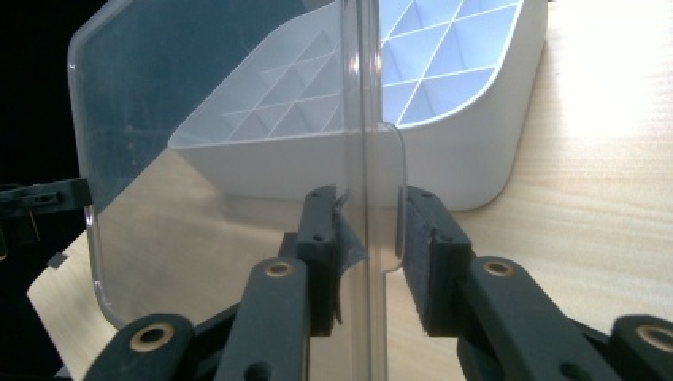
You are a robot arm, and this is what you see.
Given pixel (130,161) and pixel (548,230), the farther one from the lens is pixel (130,161).
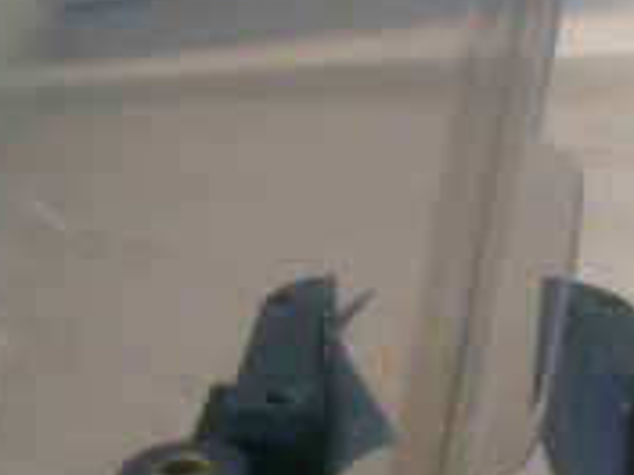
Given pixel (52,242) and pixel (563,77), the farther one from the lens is pixel (52,242).
